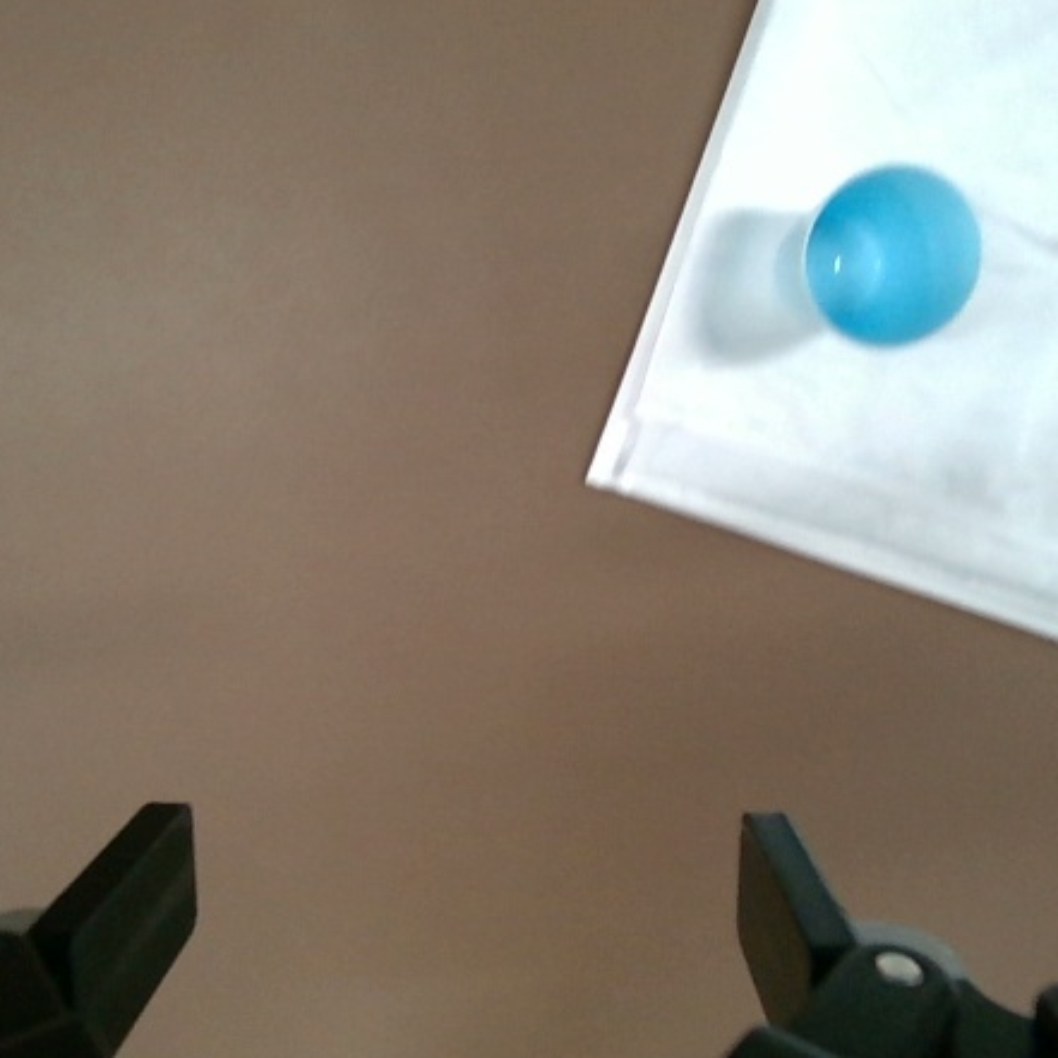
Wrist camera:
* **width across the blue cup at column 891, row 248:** 7.7 centimeters
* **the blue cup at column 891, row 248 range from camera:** 43.3 centimeters
